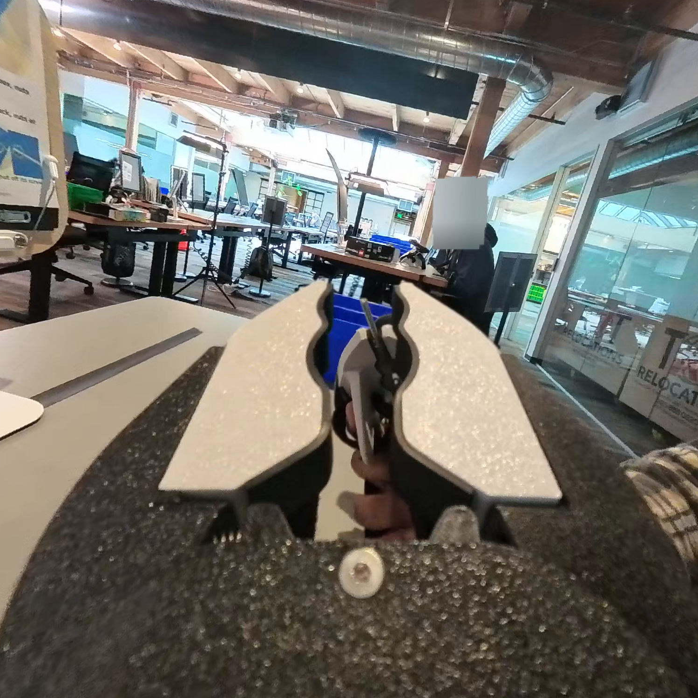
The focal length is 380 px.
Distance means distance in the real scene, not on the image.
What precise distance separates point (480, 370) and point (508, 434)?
0.72 inches

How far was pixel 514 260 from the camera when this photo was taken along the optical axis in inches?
68.57

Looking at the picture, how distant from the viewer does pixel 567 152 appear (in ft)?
14.036

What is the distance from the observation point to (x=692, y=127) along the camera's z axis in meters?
2.625

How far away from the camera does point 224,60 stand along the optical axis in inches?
158.73

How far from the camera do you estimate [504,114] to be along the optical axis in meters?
4.091

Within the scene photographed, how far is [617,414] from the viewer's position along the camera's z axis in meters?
2.988

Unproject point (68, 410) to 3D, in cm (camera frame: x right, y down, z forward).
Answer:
(-27.1, 5.6, 38.5)

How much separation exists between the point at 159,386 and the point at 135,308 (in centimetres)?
31.4

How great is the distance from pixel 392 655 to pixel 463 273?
1.918m

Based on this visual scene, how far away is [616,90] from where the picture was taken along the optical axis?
3.250 metres

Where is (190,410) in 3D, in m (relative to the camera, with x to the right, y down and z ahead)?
(-0.032, 0.012, 0.079)

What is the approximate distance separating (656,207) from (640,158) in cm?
63.7

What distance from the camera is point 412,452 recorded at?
0.071 meters

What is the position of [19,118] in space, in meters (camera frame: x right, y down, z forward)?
(-0.281, -0.199, 0.316)

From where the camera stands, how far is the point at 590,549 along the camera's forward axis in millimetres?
58

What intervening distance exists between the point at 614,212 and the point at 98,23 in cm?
595.8

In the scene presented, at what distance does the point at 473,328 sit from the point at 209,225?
333.2 centimetres
